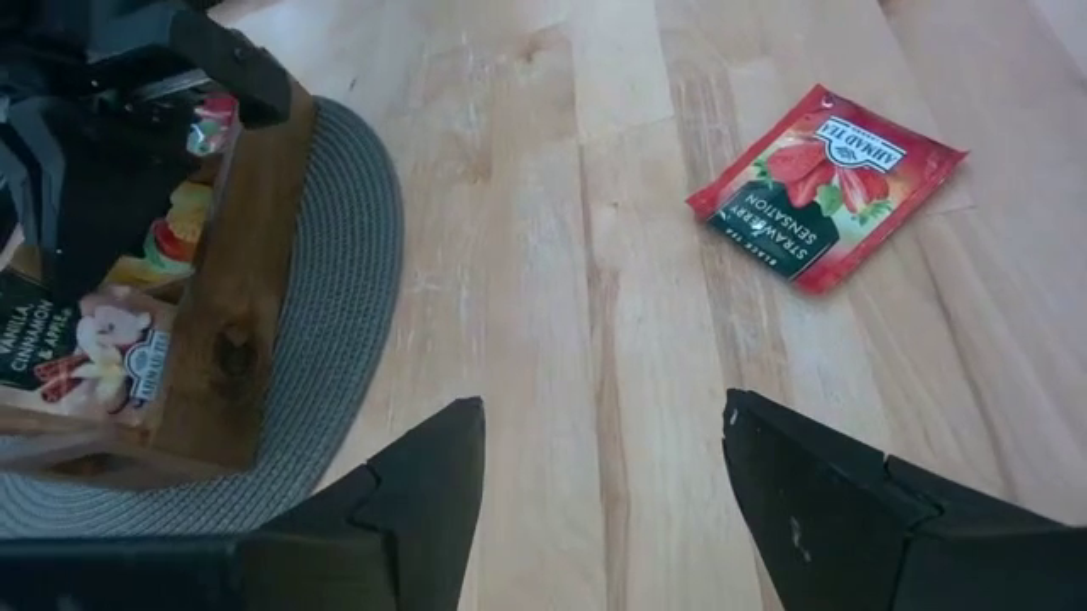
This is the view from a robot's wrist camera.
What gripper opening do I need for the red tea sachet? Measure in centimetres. 7.2
